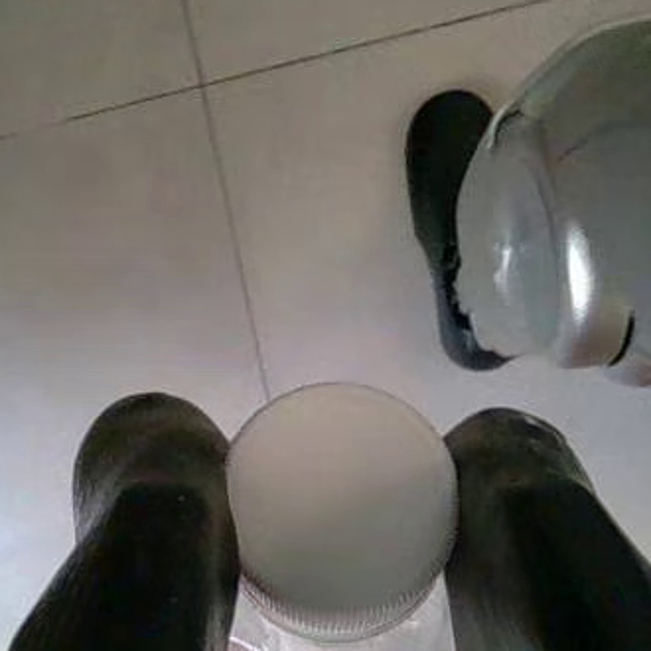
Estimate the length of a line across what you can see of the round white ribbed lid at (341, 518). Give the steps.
True size ≈ 2.8 cm
Edges: (341, 385), (341, 638)
Apparent size = 638 − 385 = 253 px
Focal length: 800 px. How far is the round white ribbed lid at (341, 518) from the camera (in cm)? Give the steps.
Distance = focal length × true size / apparent size = 800 × 2.8 / 253 = 8.9 cm
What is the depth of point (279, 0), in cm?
56.6
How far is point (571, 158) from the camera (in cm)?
20.0
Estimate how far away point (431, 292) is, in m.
0.600
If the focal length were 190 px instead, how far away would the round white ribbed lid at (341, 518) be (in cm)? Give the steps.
Distance = focal length × true size / apparent size = 190 × 2.8 / 253 = 2.1 cm
